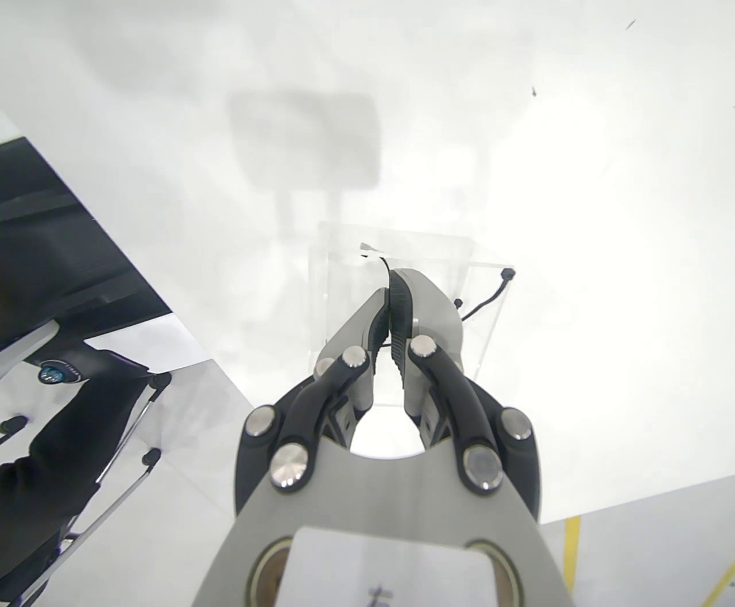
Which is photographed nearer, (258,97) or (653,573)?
(258,97)

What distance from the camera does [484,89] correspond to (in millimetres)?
125

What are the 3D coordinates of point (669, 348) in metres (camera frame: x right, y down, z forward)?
(0.223, 0.051, 0.204)

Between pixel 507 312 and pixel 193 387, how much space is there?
1.27 m

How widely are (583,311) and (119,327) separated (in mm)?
729

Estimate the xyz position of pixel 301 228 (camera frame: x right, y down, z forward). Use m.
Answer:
(-0.051, -0.032, 0.149)

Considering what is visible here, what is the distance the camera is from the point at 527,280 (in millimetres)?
172

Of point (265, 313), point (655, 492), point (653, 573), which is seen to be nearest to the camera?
point (265, 313)

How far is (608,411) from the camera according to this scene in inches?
9.23

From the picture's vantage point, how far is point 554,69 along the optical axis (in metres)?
0.12

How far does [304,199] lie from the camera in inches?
5.59

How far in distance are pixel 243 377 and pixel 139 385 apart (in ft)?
2.29

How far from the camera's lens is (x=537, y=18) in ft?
0.38

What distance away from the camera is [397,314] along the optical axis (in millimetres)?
112

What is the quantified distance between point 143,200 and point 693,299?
35.9 cm

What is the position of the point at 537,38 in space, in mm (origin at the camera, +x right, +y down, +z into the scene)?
(68, -113, 118)

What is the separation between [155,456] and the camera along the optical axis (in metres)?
1.15

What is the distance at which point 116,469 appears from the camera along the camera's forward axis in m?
1.19

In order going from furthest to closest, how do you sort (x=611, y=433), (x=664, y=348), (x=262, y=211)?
(x=611, y=433) → (x=664, y=348) → (x=262, y=211)

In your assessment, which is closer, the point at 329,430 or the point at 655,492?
the point at 329,430

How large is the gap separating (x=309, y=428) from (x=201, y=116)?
0.484 ft

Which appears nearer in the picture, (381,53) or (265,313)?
(381,53)

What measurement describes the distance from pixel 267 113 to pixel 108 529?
239.0 centimetres
